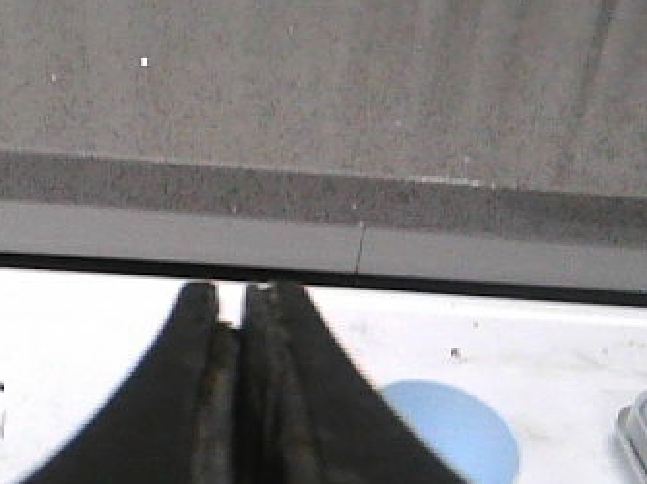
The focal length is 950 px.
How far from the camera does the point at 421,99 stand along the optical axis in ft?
2.364

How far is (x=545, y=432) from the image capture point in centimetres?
58.4

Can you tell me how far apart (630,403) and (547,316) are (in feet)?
0.279

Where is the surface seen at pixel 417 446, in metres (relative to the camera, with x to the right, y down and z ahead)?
(0.008, 0.018, 0.086)

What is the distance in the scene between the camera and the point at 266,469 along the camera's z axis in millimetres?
99

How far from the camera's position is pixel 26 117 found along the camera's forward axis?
2.037ft

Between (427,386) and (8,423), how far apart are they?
0.232 meters

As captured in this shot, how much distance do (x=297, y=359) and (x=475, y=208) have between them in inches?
21.47

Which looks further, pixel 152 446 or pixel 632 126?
pixel 632 126

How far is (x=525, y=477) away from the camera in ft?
1.818

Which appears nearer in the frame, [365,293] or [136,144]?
[136,144]

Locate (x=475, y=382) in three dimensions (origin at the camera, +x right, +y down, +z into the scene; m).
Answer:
(0.093, 0.085, 0.609)

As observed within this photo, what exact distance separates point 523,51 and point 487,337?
0.990 feet

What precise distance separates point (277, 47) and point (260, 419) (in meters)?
0.683

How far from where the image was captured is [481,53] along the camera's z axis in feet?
2.674

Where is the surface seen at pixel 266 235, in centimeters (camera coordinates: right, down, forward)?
(-3.8, -0.4, 64.2)

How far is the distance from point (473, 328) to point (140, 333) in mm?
221

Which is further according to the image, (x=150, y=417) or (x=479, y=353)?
(x=479, y=353)

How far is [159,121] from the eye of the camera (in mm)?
639

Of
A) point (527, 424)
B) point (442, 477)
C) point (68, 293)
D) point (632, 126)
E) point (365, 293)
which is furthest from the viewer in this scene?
point (632, 126)

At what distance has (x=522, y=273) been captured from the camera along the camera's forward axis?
676mm

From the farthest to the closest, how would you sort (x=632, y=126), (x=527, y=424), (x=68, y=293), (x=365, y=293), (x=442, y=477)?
(x=632, y=126), (x=365, y=293), (x=68, y=293), (x=527, y=424), (x=442, y=477)

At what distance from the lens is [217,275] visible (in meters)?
0.663
